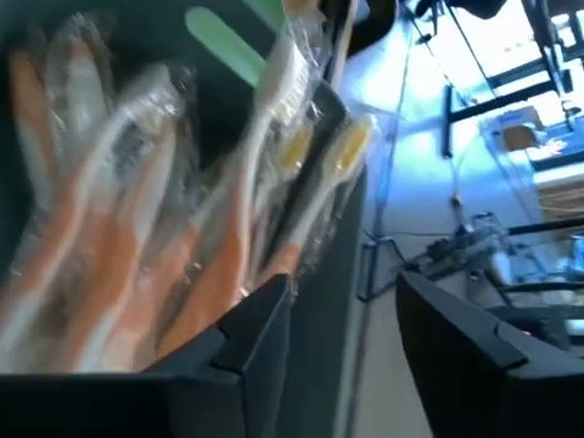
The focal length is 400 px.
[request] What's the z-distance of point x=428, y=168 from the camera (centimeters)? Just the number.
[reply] 260.7
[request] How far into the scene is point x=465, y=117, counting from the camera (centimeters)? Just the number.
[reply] 305.7
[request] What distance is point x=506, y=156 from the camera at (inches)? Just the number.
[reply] 156.4
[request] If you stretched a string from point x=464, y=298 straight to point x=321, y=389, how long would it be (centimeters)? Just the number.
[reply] 278.7
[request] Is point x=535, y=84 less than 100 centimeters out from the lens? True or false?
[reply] False.
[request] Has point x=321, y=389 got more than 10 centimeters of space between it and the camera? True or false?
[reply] True.
